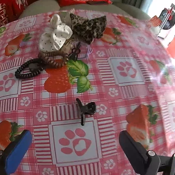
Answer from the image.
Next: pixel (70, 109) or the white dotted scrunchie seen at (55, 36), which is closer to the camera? pixel (70, 109)
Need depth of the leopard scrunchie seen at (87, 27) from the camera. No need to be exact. 21cm
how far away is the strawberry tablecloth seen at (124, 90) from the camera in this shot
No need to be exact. 19cm
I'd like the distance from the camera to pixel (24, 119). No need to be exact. 14cm
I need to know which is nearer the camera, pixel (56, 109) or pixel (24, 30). pixel (56, 109)
